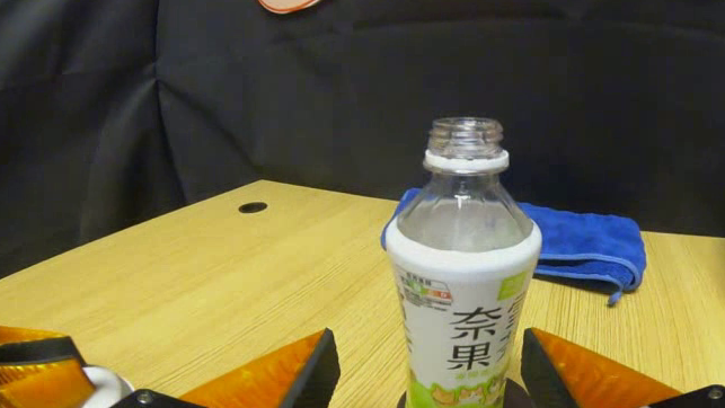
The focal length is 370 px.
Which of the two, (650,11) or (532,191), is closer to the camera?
(650,11)

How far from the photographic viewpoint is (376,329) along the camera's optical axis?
0.946 ft

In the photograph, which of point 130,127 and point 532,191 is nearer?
point 532,191

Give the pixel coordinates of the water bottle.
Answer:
(463,309)

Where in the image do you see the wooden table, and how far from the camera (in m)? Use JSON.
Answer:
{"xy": [209, 276], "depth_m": 0.396}

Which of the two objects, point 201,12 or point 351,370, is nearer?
point 351,370

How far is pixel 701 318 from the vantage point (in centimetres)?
19.9

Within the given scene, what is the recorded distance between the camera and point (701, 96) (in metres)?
0.23

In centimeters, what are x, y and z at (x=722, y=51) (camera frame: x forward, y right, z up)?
(19.1, 34.6, 17.0)

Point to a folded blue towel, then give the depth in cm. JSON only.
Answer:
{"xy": [586, 242], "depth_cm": 30.7}

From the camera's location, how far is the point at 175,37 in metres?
0.65

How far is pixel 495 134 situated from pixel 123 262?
0.54 m

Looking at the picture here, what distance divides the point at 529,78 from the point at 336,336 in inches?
14.01

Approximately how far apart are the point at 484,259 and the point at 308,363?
2.99 inches

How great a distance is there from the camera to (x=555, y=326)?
0.831 ft

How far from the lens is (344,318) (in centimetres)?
30.8

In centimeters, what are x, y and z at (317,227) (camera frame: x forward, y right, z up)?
(50.1, -6.3, -3.6)

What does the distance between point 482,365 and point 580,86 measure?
344mm

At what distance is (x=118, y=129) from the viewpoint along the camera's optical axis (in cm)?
74.5

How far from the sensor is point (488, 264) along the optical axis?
3.94 inches
